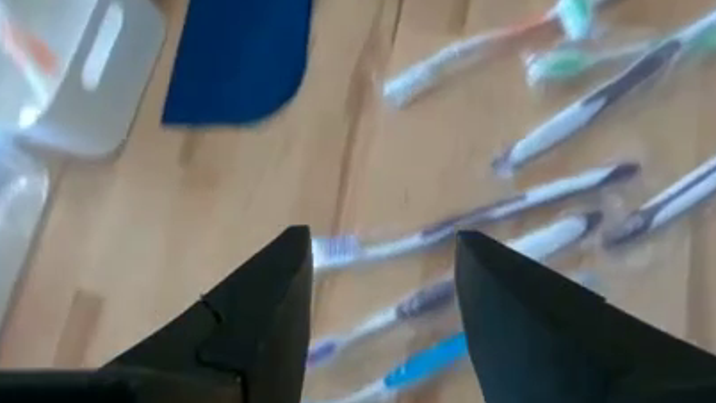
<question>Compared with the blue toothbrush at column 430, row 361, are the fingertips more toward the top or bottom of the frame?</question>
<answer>top</answer>
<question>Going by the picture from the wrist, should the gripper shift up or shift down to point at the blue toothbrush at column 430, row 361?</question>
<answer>down</answer>
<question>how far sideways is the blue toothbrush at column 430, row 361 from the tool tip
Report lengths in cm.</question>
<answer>4.1 centimeters right</answer>
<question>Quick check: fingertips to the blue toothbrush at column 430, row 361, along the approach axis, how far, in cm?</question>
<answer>15.0 centimeters</answer>
